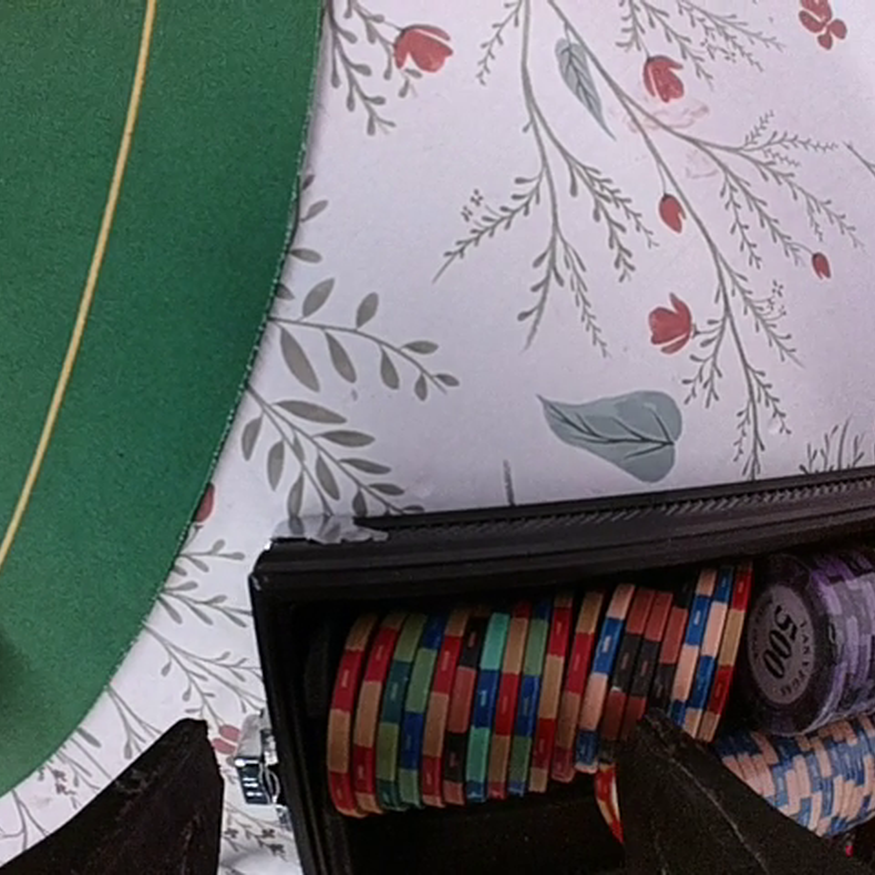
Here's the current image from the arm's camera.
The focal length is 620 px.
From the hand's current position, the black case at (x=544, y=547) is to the right.
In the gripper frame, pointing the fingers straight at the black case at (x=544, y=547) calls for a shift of 20 mm to the right and 29 mm up.
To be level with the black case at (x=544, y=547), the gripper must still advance 18 mm.
